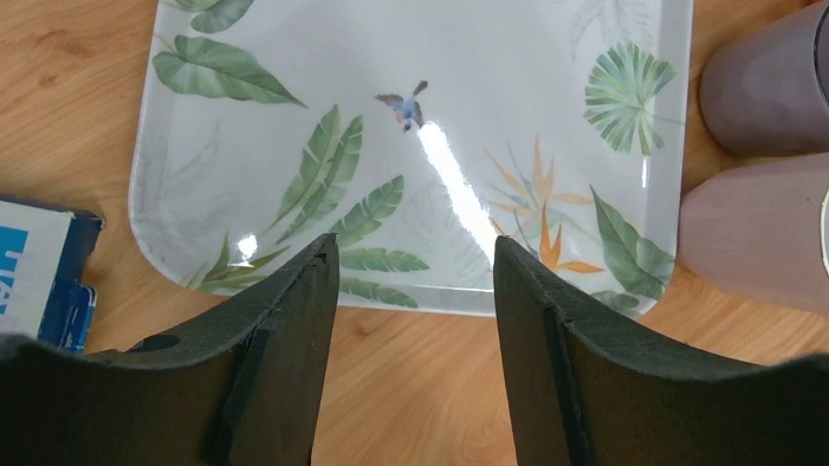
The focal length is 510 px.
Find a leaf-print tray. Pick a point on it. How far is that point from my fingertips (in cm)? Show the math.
Where the fingertips would meet: at (414, 246), depth ≈ 14.9 cm
Leaf-print tray: at (415, 98), depth ≈ 29.0 cm
Forward = object depth - fingertip depth = 29.0 - 14.9 = 14.1 cm
Right of the fingertips ≈ -0.1 cm
Down from the fingertips ≈ -6.7 cm
Straight-line distance = sqrt(forward^2 + right^2 + down^2) = sqrt(14.1^2 + (-0.1)^2 + (-6.7)^2) = 15.6 cm
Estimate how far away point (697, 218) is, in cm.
30.1
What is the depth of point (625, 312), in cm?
30.6
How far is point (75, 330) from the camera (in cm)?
22.3
